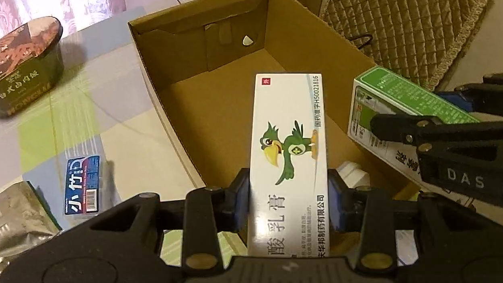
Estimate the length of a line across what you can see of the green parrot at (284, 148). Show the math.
Physical span ~ 2.7 cm
Endpoints: (265, 156), (317, 136)
Span in the image = sqrt((317 - 265)**2 + (156 - 136)**2) = 56 px
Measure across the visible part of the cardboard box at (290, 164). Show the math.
Physical span ~ 3.6 cm
Endpoints: (250, 163), (326, 165)
Span in the image = sqrt((326 - 250)**2 + (165 - 163)**2) = 76 px
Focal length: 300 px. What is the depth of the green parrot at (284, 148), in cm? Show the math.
Depth = focal length * physical span / span in the image = 300 * 2.7 / 56 = 14.5 cm
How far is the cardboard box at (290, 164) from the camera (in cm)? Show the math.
Depth = focal length * physical span / span in the image = 300 * 3.6 / 76 = 14.2 cm
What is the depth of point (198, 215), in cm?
8.1
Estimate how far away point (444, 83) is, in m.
0.750
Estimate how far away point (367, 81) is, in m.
0.203
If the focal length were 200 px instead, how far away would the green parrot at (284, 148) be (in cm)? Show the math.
Depth = focal length * physical span / span in the image = 200 * 2.7 / 56 = 9.6 cm
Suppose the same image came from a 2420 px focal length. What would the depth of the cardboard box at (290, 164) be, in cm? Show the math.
Depth = focal length * physical span / span in the image = 2420 * 3.6 / 76 = 114.6 cm
